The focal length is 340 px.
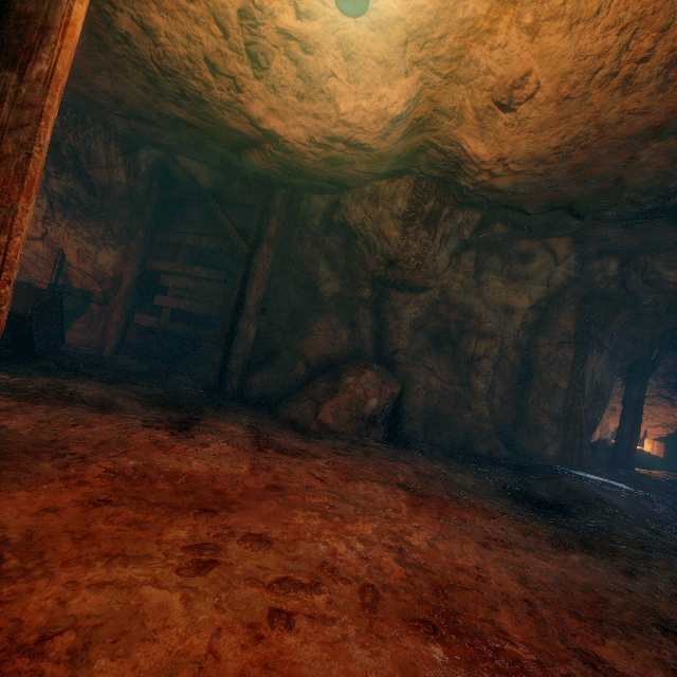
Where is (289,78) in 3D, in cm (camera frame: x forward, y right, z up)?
(429, -62, 329)

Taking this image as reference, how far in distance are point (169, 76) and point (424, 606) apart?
20.0 feet

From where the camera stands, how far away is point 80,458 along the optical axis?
2650mm

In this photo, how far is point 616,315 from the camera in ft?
29.4

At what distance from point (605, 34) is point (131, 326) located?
10.0 meters

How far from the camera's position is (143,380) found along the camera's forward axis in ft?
20.6

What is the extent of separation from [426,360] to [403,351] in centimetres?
81

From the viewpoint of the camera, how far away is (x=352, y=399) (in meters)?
5.93

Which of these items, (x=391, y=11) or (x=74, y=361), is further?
(x=74, y=361)

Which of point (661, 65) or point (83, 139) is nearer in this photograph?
point (661, 65)

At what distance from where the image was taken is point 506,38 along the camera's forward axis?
3.54 metres

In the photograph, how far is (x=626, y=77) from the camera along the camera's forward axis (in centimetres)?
337

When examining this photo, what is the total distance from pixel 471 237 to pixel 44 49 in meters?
7.05

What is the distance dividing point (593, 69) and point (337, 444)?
5.25 metres

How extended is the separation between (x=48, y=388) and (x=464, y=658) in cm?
517

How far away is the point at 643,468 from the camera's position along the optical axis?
13180 mm

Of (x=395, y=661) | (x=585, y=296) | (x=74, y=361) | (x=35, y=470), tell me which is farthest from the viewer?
(x=585, y=296)

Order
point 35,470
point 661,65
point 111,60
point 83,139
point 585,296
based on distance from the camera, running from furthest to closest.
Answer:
point 585,296 → point 83,139 → point 111,60 → point 661,65 → point 35,470

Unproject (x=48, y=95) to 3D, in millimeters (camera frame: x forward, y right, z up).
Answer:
(1263, -1083, 906)

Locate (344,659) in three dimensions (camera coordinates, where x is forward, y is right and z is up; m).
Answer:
(1.35, 0.02, -1.28)

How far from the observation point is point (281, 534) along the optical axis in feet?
7.41

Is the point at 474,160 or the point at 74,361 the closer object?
the point at 474,160

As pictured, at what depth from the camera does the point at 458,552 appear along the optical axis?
2.59 metres
